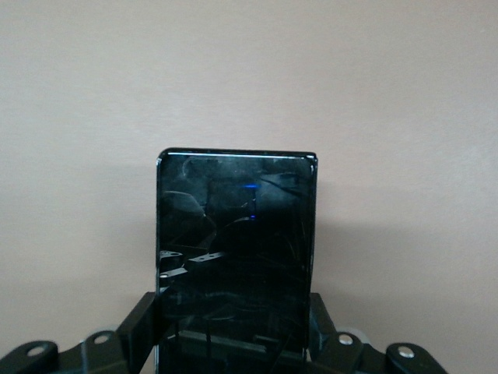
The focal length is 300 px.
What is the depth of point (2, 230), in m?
0.191
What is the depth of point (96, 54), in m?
0.191
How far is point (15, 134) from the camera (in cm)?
19.0
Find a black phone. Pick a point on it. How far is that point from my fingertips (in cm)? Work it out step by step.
Where the fingertips would meet: pixel (232, 304), depth ≈ 16.4 cm
Black phone: pixel (236, 209), depth ≈ 12.9 cm
Ahead = object depth − fingertip depth = 12.9 − 16.4 = -3.5 cm
Right of the fingertips ≈ 0.4 cm
Down from the fingertips ≈ -5.4 cm
Distance = √(ahead² + right² + down²) = √((-3.5)² + 0.4² + (-5.4)²) = 6.4 cm
